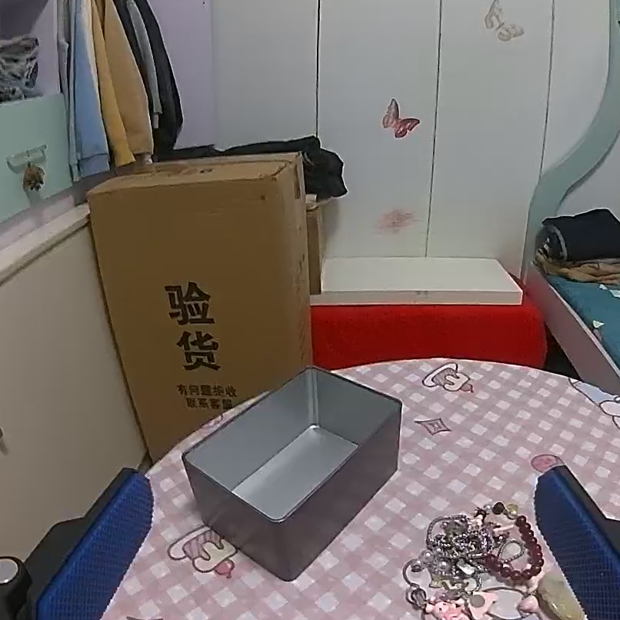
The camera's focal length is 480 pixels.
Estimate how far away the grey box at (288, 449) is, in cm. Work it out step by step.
Actual size ≈ 11.5 cm
Edge pixels: (246, 410), (357, 513)
Size in pixels = √((357 − 246)² + (513 − 410)²) = 151 px
Depth = focal length × actual size / size in pixels = 480 × 11.5 / 151 = 36.6 cm
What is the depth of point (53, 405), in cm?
81.5
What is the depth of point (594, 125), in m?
1.422
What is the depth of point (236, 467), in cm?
36.1
